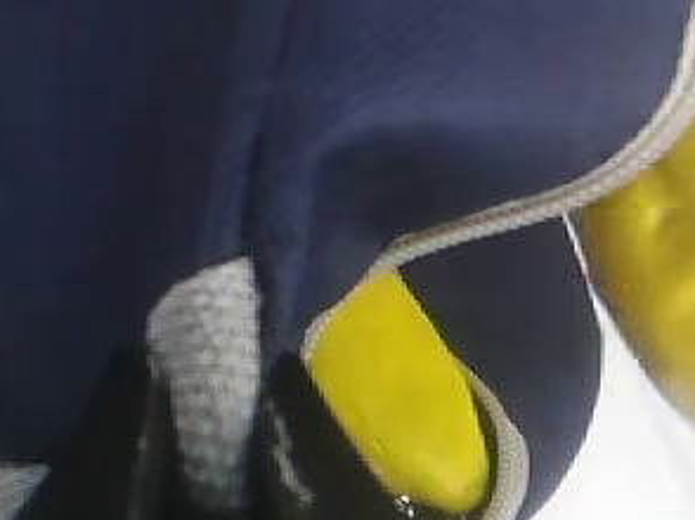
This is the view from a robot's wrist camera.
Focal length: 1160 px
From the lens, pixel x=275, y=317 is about 10.3 centimeters away.
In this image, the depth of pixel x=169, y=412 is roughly 10.2 centimeters.
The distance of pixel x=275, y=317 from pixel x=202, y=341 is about 0.7 centimeters.
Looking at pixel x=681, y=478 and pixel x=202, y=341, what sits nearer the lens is pixel x=202, y=341.
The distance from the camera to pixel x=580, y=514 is 52.8 centimeters.
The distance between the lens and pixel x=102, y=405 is 10.2 centimeters.
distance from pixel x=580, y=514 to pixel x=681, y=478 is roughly 7.7 centimeters
